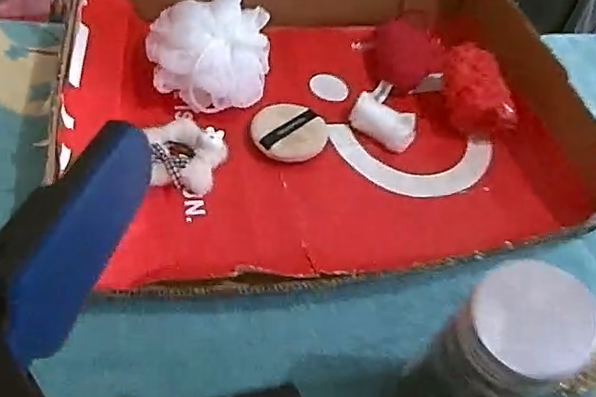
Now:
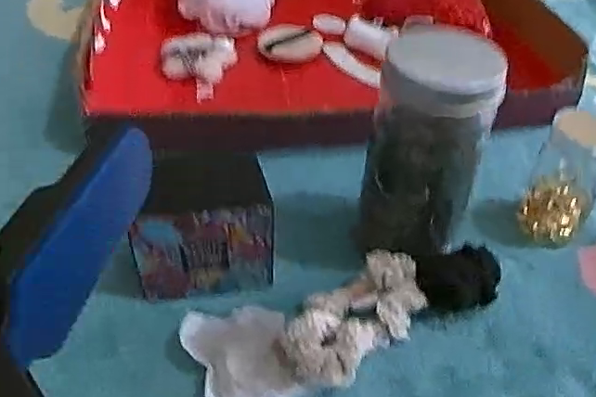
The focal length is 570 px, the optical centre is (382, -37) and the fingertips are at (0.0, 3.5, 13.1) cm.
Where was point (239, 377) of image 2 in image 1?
out of view
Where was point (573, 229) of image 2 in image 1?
out of view
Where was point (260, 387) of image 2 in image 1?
out of view
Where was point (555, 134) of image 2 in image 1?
out of view
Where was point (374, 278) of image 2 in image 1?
out of view
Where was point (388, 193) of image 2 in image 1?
out of view
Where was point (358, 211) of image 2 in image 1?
[388, 388]
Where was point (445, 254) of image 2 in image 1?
out of view
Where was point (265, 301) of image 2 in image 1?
out of view
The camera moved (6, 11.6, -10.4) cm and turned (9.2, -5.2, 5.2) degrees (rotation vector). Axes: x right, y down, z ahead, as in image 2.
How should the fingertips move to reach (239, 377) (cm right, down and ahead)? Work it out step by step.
Same point in image 1: out of view, so can't triangulate
Depth ≈ 19.0 cm
Right of the camera ≈ -6.1 cm
Down from the camera ≈ 17.7 cm
From the fingertips = (right, down, depth) - fingertips = (-6.1, 17.7, 19.0) - (0.0, 3.5, 13.1) = (-6.1, 14.2, 5.9) cm
Between the fingers? no
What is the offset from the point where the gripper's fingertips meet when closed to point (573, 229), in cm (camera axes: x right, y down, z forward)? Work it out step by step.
Same point in image 1: out of view, so can't triangulate
Depth ≈ 30.0 cm
Right of the camera ≈ 11.4 cm
Down from the camera ≈ 15.9 cm
From the fingertips = (right, down, depth) - fingertips = (11.4, 15.9, 30.0) - (0.0, 3.5, 13.1) = (11.4, 12.4, 16.9) cm
Between the fingers? no
